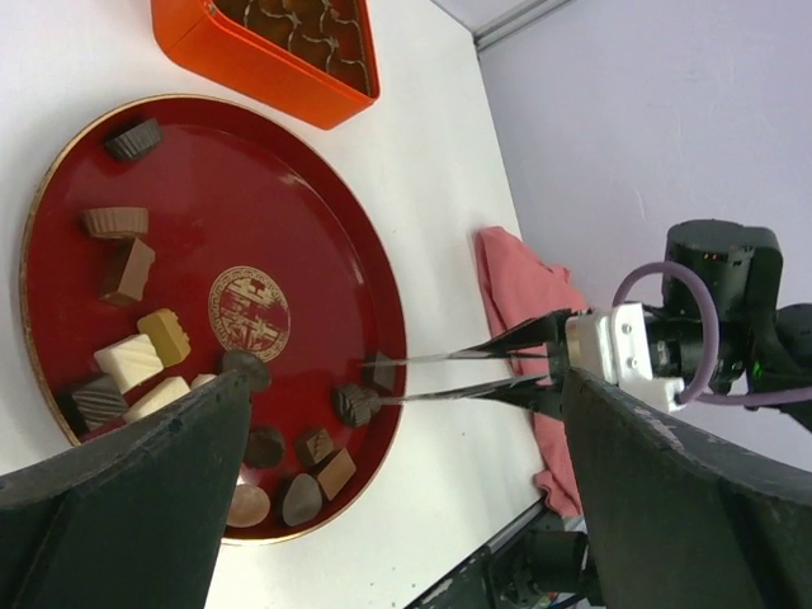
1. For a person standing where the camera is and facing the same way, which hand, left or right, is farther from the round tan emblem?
right
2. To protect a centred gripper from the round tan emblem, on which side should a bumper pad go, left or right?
left
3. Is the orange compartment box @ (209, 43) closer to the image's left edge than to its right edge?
yes
